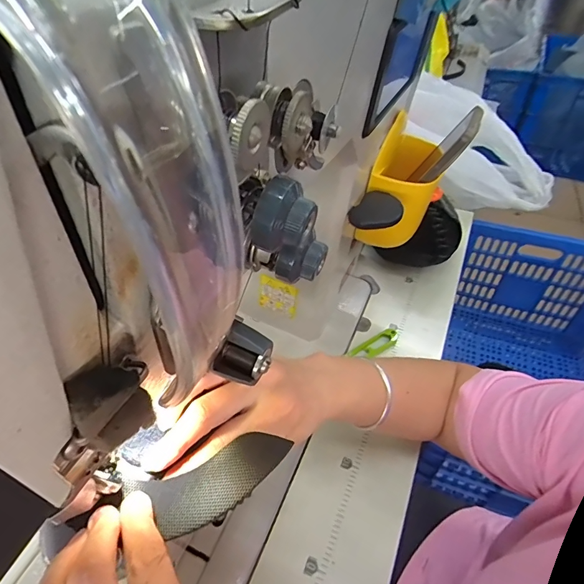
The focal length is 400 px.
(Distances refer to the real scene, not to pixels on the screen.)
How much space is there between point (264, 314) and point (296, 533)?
24.8 cm

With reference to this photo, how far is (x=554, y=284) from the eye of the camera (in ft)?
3.21

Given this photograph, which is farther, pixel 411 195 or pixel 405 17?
pixel 411 195

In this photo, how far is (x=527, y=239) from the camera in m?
0.92

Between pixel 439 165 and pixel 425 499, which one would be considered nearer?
pixel 439 165

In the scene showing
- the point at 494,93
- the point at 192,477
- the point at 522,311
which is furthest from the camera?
the point at 494,93

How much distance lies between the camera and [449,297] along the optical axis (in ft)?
1.89

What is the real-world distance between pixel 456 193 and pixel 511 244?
316mm

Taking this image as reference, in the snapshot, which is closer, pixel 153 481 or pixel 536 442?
pixel 153 481

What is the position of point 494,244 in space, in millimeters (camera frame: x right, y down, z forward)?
(491, -116, 966)

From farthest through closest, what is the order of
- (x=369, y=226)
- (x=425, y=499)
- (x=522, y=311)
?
1. (x=522, y=311)
2. (x=425, y=499)
3. (x=369, y=226)

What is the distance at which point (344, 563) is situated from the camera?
1.203 ft

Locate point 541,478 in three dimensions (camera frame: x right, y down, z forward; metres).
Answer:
(0.179, 0.133, 0.285)

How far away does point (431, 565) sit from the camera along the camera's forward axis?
492 millimetres

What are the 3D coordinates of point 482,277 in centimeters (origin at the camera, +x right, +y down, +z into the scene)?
(50.4, -3.7, 105.2)

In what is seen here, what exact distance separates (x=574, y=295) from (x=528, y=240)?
19.7cm

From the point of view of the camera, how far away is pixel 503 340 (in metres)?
1.06

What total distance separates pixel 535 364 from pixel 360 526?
2.715 feet

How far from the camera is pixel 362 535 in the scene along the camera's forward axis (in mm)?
384

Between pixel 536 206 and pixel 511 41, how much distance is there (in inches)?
54.49

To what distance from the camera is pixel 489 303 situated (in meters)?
1.10

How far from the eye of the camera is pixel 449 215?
1.868 feet
